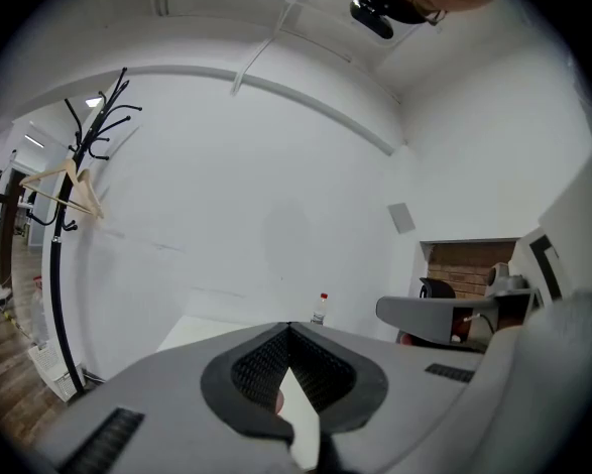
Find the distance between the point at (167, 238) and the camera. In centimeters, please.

58.2

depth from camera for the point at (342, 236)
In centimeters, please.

90.2

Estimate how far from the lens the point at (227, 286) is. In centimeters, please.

66.2

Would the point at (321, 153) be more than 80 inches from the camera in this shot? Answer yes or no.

no

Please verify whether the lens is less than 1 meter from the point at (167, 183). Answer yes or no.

yes

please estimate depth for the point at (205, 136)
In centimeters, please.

66.7

